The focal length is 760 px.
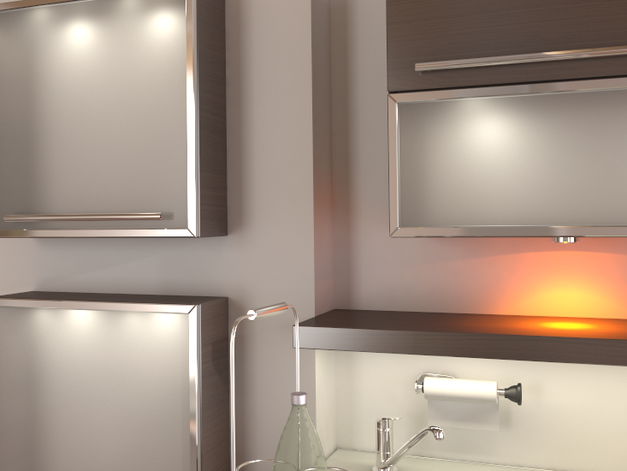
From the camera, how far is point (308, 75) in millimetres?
1791

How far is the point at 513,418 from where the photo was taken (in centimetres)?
181

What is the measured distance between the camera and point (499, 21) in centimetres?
148

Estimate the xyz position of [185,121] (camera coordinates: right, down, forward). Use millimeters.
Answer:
(-295, -262, 1724)

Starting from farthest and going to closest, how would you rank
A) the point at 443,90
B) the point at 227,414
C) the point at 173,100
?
the point at 227,414, the point at 173,100, the point at 443,90

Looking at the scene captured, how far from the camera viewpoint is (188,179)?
5.64 ft

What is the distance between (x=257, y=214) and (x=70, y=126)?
50cm

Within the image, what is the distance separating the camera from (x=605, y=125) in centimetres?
143

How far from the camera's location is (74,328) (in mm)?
1840

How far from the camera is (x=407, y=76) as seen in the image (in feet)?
5.07

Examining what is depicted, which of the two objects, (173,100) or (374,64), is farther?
(374,64)

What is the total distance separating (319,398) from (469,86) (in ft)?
2.67

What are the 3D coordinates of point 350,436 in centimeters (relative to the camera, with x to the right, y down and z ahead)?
(9, 50, 194)

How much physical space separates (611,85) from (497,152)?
24 cm

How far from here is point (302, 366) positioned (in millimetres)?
1817

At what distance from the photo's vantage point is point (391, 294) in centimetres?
189

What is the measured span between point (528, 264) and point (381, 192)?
15.3 inches

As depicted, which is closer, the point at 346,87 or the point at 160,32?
the point at 160,32

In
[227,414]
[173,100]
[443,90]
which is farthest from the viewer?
[227,414]

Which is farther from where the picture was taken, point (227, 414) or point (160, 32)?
point (227, 414)

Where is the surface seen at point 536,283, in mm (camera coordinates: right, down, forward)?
(516, 111, 1778)

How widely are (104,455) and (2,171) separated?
29.4 inches

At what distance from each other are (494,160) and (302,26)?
0.60 meters
